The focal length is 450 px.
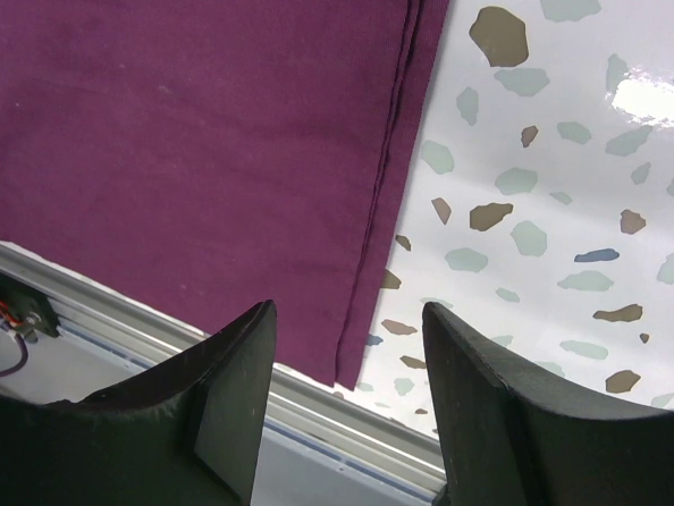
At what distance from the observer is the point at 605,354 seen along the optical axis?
208 mm

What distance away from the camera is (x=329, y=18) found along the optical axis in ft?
0.526

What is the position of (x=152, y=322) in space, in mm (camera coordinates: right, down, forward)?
(-161, 61, 393)

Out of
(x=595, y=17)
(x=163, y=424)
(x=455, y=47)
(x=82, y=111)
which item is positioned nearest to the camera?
(x=163, y=424)

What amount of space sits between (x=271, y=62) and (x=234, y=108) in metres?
0.032

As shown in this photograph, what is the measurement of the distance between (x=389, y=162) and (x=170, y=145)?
0.391 feet

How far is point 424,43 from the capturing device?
0.152 meters

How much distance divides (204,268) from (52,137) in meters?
0.117

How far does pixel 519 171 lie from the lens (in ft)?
0.553

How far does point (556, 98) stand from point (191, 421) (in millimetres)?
146

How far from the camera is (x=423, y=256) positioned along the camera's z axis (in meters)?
0.216

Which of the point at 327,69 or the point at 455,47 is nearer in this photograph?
the point at 455,47

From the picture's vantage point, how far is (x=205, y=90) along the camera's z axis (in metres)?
0.203

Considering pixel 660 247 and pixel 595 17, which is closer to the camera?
pixel 595 17

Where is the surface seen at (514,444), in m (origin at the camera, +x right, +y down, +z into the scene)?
(0.026, 0.028, 0.064)

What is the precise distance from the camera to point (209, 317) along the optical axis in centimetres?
33.0

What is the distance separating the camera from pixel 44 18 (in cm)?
21.3

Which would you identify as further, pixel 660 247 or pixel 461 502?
pixel 660 247

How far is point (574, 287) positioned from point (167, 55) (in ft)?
0.679

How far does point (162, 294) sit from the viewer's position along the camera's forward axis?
337 millimetres

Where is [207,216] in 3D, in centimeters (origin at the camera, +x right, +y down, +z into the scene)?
(-7.4, -2.1, 25.9)

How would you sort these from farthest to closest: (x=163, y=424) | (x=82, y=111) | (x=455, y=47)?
(x=82, y=111) > (x=455, y=47) > (x=163, y=424)
